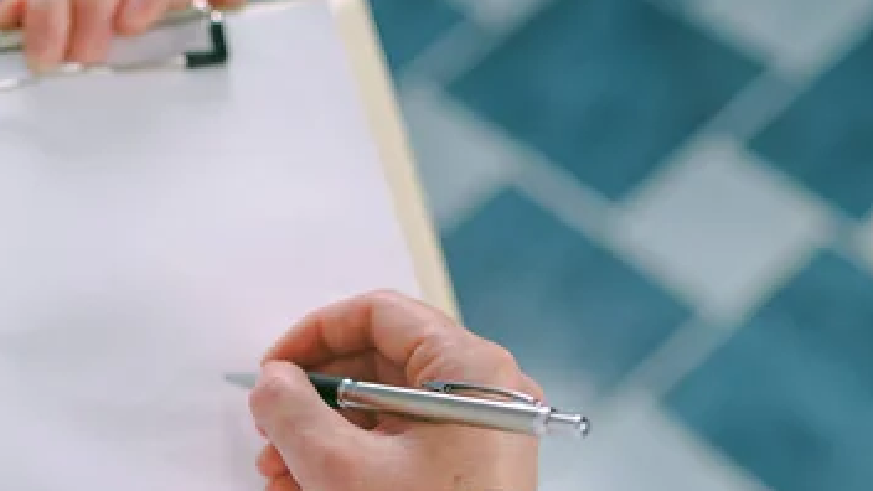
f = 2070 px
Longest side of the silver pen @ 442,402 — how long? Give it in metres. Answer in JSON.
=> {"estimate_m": 0.117}
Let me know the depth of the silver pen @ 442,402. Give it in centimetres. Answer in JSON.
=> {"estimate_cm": 66.1}
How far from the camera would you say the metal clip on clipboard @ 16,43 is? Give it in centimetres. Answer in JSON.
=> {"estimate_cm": 74.6}
